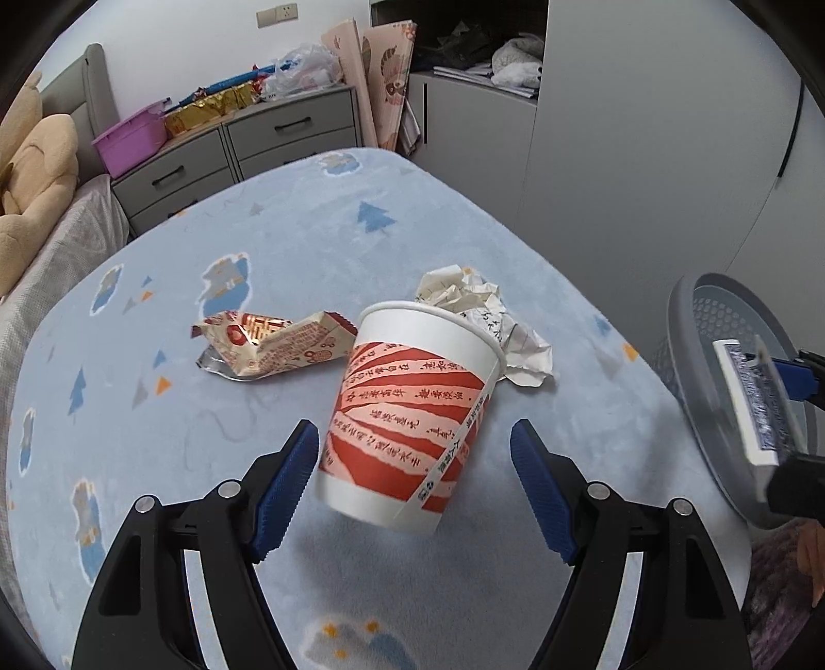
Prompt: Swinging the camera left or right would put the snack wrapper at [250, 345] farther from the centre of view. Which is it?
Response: Right.

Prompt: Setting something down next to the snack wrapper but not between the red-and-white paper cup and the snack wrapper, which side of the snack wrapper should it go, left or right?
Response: Left.

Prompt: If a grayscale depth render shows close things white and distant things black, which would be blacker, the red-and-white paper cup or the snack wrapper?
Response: The snack wrapper.

